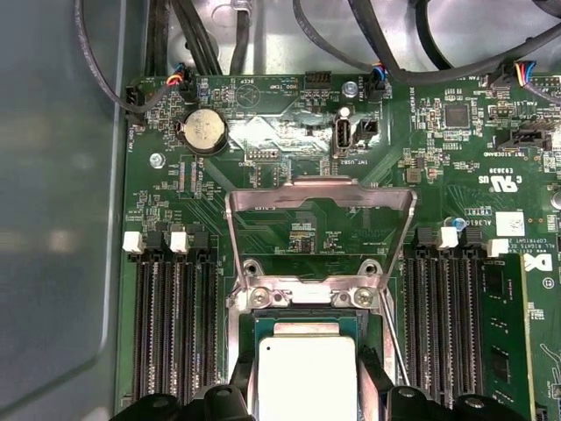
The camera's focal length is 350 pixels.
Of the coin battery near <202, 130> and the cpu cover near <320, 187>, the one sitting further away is the coin battery.
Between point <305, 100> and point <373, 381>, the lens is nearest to point <373, 381>.
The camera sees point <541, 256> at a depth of 16.1 cm.
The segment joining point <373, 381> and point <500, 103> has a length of 14.5 cm.
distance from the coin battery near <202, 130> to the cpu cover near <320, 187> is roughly 8.3 cm
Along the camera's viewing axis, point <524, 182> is 16.4 cm out.
